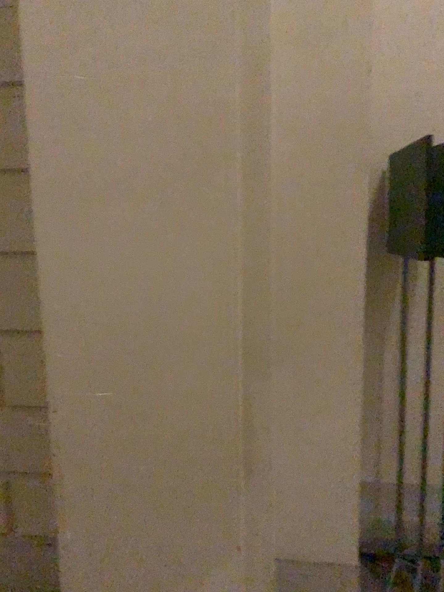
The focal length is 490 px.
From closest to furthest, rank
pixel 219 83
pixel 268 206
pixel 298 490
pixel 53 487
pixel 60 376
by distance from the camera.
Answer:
pixel 219 83 < pixel 268 206 < pixel 60 376 < pixel 298 490 < pixel 53 487

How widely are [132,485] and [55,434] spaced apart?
0.27 metres

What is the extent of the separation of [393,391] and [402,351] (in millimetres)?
193

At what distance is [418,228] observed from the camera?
174cm

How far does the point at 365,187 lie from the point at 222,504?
3.57 feet

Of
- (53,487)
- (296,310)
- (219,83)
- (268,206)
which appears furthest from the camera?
(53,487)

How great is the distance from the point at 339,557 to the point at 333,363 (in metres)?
0.72

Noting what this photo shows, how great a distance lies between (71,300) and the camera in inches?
54.7

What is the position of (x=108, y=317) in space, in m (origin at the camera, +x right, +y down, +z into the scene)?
(-0.32, 0.08, 1.38)

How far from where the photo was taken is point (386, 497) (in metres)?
2.30

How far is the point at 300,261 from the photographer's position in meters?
1.63

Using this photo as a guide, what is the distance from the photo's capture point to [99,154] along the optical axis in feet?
4.31

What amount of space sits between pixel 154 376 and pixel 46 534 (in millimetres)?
984

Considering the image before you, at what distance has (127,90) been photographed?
1280mm

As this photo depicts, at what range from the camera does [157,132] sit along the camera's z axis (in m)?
1.29

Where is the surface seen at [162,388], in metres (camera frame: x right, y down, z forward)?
(-0.17, 0.28, 1.39)

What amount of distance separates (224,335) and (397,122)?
132 centimetres

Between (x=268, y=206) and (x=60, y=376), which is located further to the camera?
(x=60, y=376)

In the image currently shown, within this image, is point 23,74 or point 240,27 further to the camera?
point 23,74

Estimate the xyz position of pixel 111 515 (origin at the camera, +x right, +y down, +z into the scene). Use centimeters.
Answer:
(-33, 68, 147)

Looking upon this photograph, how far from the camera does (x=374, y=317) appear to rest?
2.20m

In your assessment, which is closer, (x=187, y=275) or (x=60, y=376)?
(x=187, y=275)

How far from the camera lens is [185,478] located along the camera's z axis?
1.42 meters
